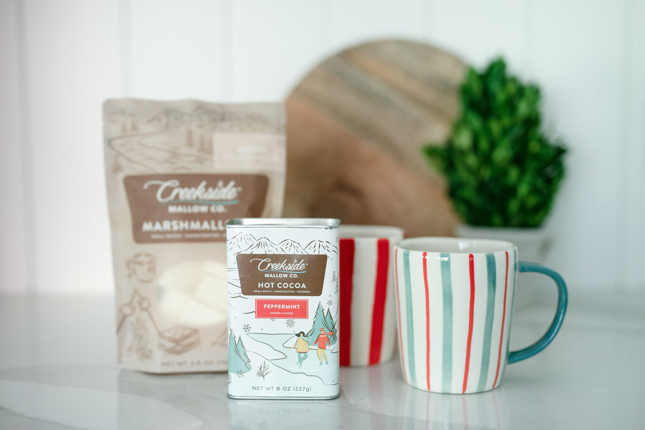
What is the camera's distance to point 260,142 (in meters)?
0.59

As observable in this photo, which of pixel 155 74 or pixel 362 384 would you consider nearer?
pixel 362 384

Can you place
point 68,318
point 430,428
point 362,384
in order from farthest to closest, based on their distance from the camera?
point 68,318 > point 362,384 > point 430,428

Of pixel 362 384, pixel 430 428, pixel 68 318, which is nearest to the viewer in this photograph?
pixel 430 428

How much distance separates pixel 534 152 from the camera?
0.80 metres

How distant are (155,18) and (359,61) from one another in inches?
14.2

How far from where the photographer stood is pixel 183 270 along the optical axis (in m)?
0.57

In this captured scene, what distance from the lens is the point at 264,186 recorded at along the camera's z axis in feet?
1.94

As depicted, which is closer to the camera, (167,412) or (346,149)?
(167,412)

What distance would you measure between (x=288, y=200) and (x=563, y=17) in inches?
22.9

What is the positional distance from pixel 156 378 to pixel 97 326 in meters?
0.24

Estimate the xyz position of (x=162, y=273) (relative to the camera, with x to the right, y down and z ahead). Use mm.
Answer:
(-177, 65, 567)

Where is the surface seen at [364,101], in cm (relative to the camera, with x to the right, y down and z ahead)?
(7, -20, 89)

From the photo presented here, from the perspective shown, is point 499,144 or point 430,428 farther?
point 499,144

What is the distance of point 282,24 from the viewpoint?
893 mm

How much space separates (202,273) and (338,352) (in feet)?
0.61

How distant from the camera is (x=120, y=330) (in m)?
0.57

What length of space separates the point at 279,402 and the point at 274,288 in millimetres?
111

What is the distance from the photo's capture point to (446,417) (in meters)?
0.46

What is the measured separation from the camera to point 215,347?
570 millimetres

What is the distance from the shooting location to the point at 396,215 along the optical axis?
2.95 ft

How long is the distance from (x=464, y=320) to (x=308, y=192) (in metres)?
0.44

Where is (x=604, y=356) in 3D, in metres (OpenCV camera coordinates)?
(0.34, 0.17, 0.62)
